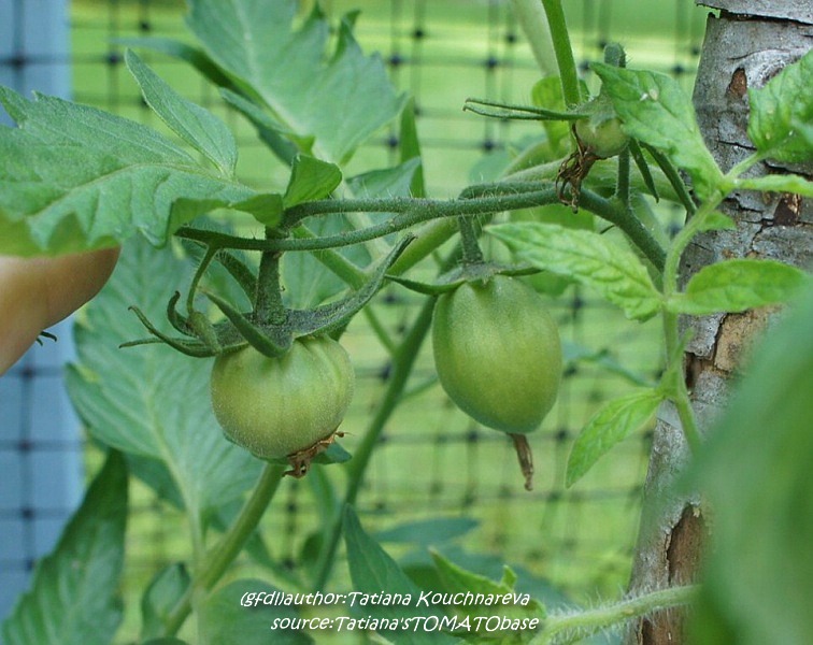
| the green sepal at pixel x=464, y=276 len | 1.1 in |
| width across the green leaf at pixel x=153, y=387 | 1.4 in |
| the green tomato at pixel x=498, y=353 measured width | 1.0 in |
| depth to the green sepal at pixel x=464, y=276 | 11.4 in |
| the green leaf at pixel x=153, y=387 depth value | 15.3 in |
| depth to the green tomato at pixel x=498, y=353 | 11.1 in |
